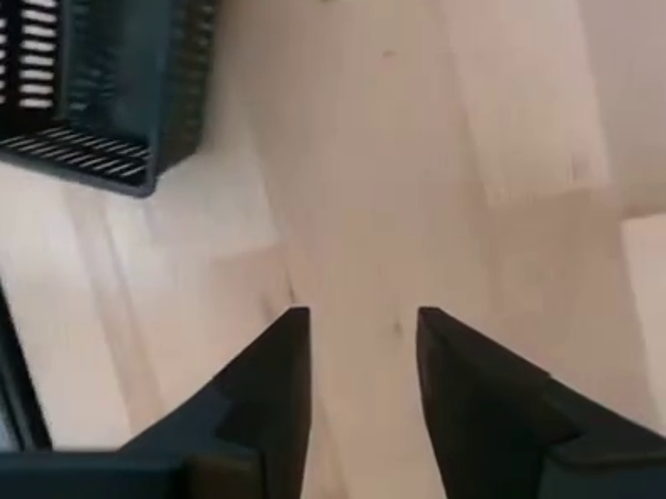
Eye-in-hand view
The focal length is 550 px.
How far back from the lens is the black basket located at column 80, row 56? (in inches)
Roughly 10.8 in
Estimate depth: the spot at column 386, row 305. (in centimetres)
Roughly 24.7 cm
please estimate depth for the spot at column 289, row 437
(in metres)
Roughly 0.070 m
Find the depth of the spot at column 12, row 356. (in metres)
Roughly 0.326 m
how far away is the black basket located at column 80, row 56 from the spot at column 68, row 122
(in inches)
Roughly 1.3 in
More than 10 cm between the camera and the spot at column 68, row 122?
Yes
